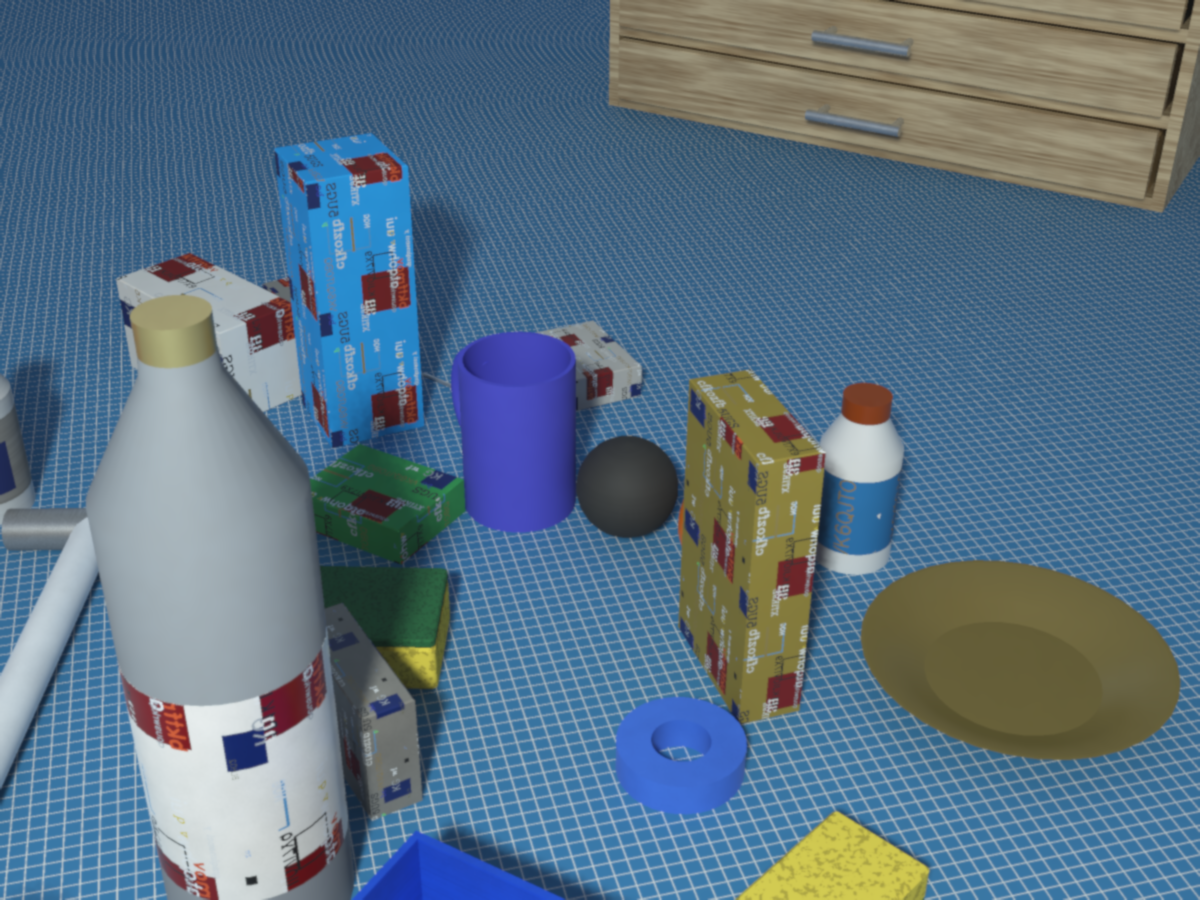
Can you tell how far the box at (748, 542) is from the camera? (in cm) No need to be exact. Return JSON.
Answer:
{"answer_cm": 76}
Say which is more distant from the camera: point (349, 561) or point (981, 401). Return JSON.
Answer:
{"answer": "point (981, 401)"}
point (14, 594) vs point (1173, 105), which is further away
Return JSON.
Answer:
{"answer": "point (1173, 105)"}
depth from camera for the bottle at (859, 483)
(in cm) No need to be exact. Return JSON.
Answer:
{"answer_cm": 91}
